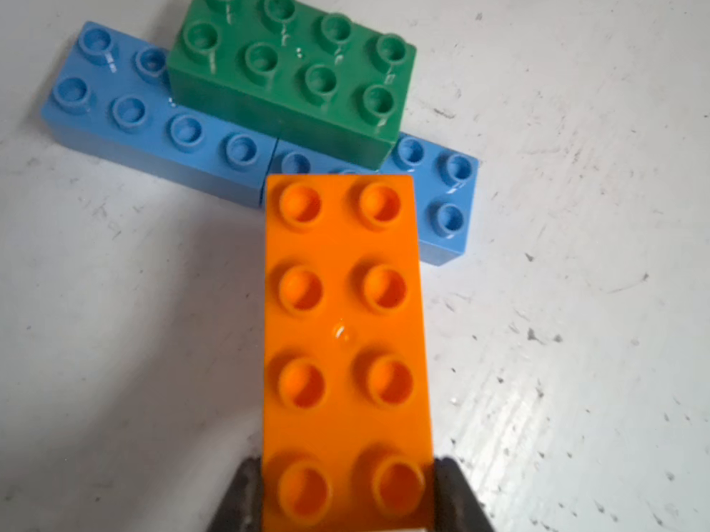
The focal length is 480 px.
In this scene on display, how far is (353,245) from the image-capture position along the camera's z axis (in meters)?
0.097

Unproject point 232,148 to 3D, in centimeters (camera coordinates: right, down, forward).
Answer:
(-3.6, -3.3, 13.8)

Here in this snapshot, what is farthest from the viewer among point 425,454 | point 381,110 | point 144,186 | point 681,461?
point 681,461

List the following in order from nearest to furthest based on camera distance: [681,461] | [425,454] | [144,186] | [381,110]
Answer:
[425,454] < [381,110] < [144,186] < [681,461]

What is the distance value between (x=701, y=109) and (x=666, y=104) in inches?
0.70

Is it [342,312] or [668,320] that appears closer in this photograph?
[342,312]

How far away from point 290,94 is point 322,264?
0.175 feet

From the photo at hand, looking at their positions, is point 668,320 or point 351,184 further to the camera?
point 668,320

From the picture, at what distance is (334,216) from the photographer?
9.8 centimetres

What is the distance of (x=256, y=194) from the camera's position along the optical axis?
0.469 ft

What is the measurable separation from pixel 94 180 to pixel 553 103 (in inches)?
6.74

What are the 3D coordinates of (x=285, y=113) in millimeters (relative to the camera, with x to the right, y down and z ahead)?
(-19, -40, 128)

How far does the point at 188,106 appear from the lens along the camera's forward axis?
136 millimetres

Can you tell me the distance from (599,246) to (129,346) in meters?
0.164

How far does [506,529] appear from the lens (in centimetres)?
15.6

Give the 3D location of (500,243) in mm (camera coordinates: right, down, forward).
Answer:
(52, -9, 173)

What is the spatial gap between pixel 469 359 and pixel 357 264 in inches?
3.20

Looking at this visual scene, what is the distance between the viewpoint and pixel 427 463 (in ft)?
0.300

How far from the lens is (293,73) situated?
0.126 metres

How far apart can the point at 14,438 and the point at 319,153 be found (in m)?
0.109

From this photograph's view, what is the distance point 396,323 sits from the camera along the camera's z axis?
95 millimetres

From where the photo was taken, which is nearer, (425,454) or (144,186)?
(425,454)

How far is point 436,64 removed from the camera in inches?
7.13
